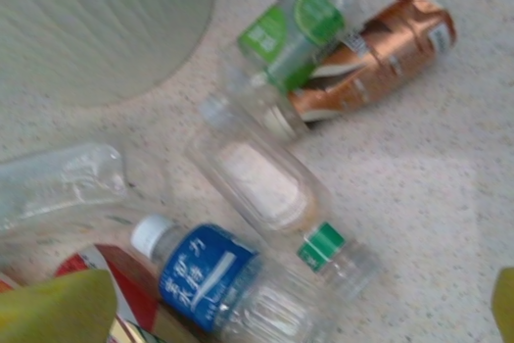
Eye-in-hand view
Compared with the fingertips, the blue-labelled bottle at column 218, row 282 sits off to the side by 2.1 inches to the left.
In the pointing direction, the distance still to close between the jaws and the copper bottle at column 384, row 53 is 8.6 inches.
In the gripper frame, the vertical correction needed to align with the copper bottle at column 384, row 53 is 0.3 inches up.
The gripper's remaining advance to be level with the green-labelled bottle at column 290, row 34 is 9.5 inches.
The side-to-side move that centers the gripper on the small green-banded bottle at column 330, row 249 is 0.8 inches to the right.
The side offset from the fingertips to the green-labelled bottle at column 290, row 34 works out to 0.3 inches to the left.
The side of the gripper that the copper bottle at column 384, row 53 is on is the right.
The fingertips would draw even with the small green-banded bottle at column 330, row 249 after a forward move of 5.2 inches.
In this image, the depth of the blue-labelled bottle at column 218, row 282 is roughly 9.7 inches.
